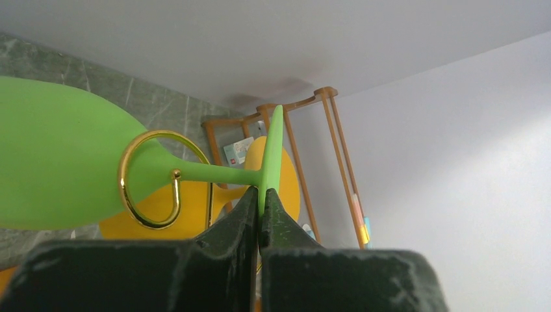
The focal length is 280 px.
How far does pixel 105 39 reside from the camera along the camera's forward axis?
429 mm

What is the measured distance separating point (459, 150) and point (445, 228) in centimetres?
21.3

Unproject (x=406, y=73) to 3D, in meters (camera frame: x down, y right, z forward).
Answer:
(-0.237, 0.372, 0.786)

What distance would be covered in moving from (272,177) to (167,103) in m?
0.532

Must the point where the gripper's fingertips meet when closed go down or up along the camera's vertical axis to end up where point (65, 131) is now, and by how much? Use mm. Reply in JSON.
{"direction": "up", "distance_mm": 30}

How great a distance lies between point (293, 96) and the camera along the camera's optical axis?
81.1 centimetres

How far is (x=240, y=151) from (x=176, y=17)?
14.36 inches

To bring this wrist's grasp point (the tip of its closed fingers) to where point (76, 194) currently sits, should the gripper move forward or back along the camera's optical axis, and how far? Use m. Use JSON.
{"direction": "back", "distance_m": 0.020}

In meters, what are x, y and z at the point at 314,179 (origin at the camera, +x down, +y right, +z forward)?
(0.069, 0.128, 0.916)

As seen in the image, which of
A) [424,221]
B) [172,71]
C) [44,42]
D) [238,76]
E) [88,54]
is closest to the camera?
[44,42]

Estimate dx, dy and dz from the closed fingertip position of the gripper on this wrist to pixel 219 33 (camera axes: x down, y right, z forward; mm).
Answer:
(-225, -85, 317)

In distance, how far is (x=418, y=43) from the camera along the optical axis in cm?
62.2

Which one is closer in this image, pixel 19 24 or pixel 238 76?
pixel 19 24

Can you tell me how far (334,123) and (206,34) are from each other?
37.1cm

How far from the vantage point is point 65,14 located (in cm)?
36.8

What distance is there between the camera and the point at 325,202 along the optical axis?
897mm

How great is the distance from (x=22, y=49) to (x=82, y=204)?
401 mm

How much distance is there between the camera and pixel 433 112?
0.773 meters

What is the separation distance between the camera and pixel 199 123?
0.681 metres

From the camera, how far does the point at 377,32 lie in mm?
549

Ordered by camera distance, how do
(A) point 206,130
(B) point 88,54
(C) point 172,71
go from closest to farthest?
(B) point 88,54 → (C) point 172,71 → (A) point 206,130

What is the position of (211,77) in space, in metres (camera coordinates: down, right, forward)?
(-0.175, -0.137, 0.607)

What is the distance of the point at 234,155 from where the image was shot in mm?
703

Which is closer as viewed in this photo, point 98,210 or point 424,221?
point 98,210

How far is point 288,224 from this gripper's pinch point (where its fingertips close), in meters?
0.057

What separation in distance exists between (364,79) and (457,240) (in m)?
0.498
